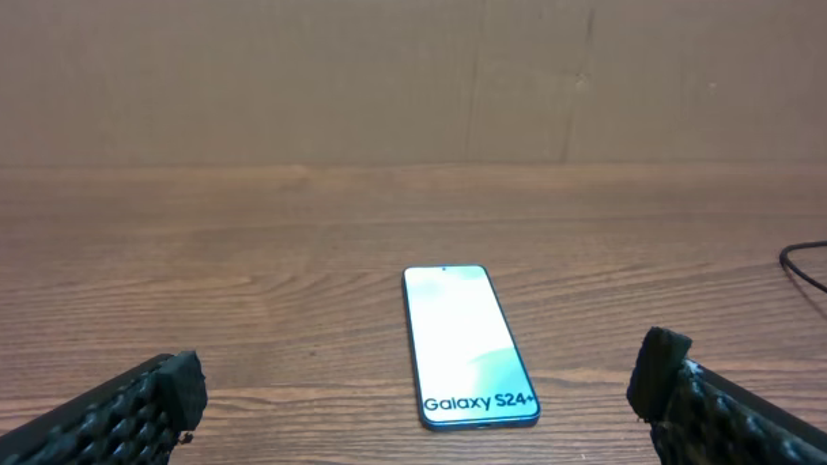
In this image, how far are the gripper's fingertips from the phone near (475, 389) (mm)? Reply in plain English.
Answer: The phone is located 215 mm from the end effector's fingertips.
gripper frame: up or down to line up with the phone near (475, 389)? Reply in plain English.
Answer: In the gripper's own frame, pointing straight at the phone near (475, 389) requires the gripper to move down.
